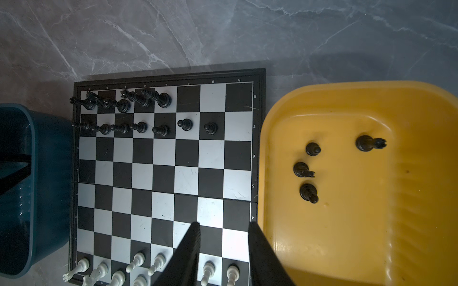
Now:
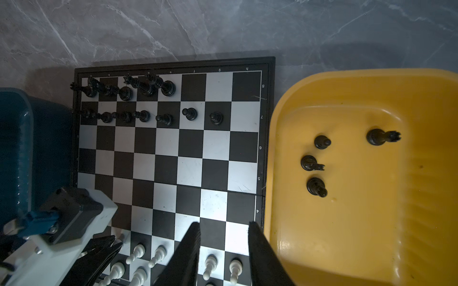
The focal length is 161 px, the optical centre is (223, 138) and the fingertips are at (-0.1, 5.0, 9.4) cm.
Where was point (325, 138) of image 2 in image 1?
[315, 146]
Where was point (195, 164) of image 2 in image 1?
[191, 173]
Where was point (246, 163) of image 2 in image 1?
[240, 171]
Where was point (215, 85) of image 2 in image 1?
[209, 96]
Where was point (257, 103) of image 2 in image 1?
[249, 113]
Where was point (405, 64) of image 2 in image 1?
[390, 72]
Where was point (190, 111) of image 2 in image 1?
[185, 123]
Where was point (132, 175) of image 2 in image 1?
[130, 185]
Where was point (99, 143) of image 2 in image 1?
[98, 154]
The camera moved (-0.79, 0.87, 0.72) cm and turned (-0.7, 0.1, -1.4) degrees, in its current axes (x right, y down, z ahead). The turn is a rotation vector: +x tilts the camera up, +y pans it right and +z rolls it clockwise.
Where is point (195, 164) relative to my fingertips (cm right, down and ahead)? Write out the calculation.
Match in image 1: (191, 173)
Lens distortion: small
Corrected for the turn = (191, 173) rotated by (0.7, -0.1, 1.4) degrees = (190, 170)
Parallax in y = 170 - 164 = 6 px, too small to triangulate
Estimated depth ≈ 21.5 cm
Right of the camera ≈ -3.7 cm
Down from the camera ≈ 3.3 cm
Offset = (right, down, depth) - fingertips = (-3.7, 3.3, 21.5) - (-0.1, 5.0, 9.4) = (-3.6, -1.7, 12.1) cm
Between the fingers? no
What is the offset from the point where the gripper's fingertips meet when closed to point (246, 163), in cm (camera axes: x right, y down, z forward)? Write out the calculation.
Match in image 1: (240, 171)
Lens distortion: small
Corrected for the turn = (240, 171) rotated by (0.7, -0.1, 1.4) degrees = (239, 169)
Parallax in x = 239 - 246 = -7 px, too small to triangulate
Estimated depth ≈ 20.1 cm
Right of the camera = (x - centre x) × depth / focal length = (246 - 223) × 20.1 / 161 = 2.9 cm
Down from the camera = (y - centre y) × depth / focal length = (163 - 138) × 20.1 / 161 = 3.1 cm
Offset = (right, down, depth) - fingertips = (2.9, 3.1, 20.1) - (-0.1, 5.0, 9.4) = (3.0, -1.9, 10.7) cm
Between the fingers? no
